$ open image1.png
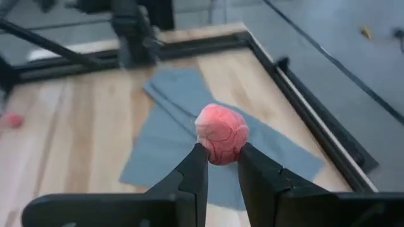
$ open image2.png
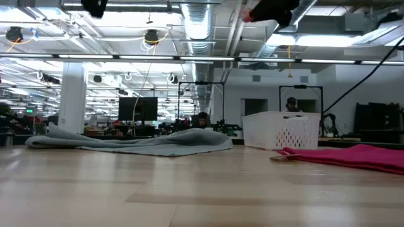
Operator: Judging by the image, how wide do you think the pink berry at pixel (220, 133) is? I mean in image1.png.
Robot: Looks like 0.026 m.
